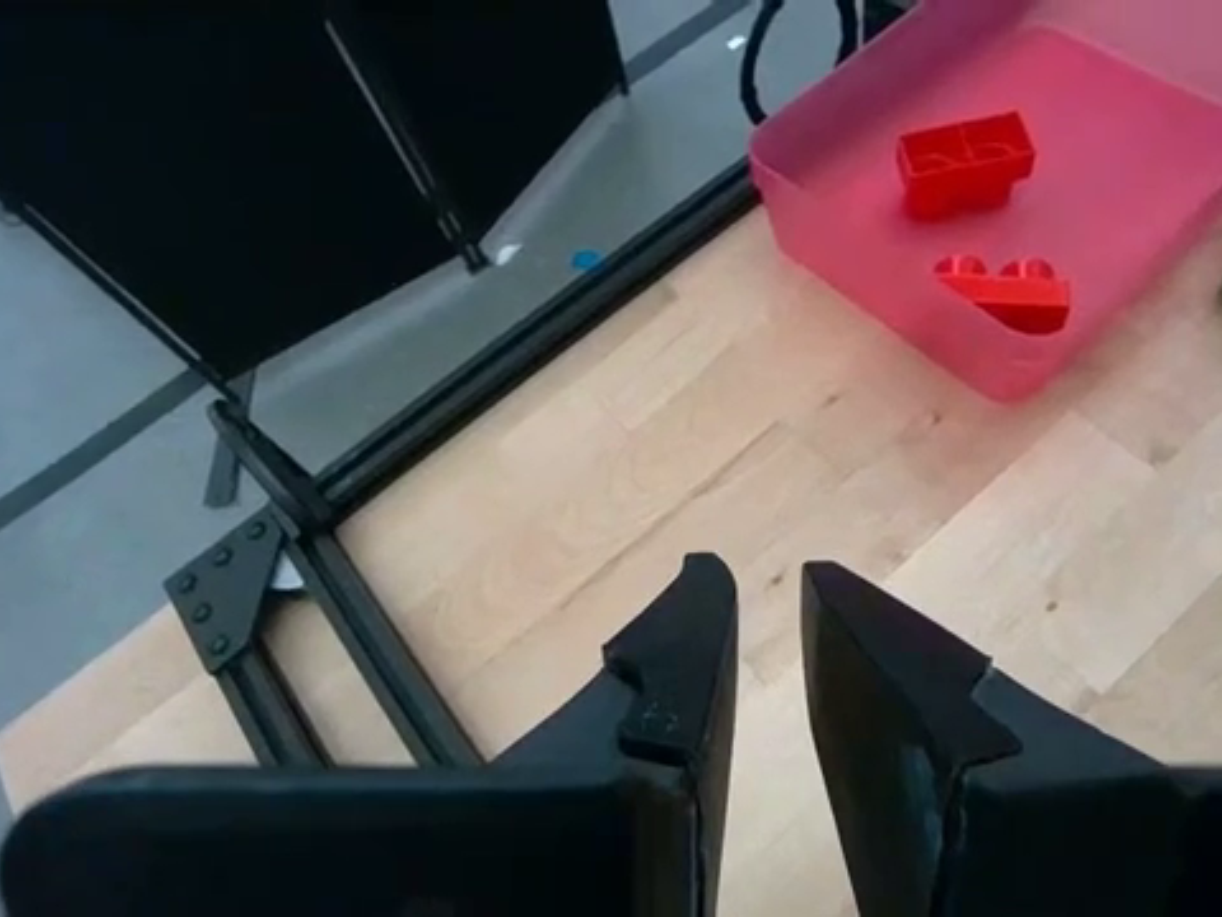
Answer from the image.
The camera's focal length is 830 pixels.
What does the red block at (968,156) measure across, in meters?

0.046 m.

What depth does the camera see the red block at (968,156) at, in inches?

17.0 in.

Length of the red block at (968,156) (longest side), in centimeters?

6.8 cm.

